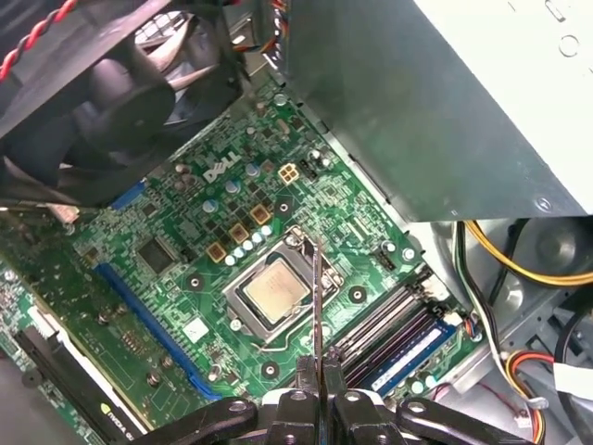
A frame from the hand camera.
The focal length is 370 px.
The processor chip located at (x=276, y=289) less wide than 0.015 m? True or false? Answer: False
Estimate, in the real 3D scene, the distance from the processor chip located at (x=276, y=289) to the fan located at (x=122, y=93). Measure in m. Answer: Just about 0.147 m.
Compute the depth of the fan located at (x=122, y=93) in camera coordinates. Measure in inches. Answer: Approximately 4.9 in.
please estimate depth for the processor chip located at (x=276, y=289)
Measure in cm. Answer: Maybe 23.4 cm.
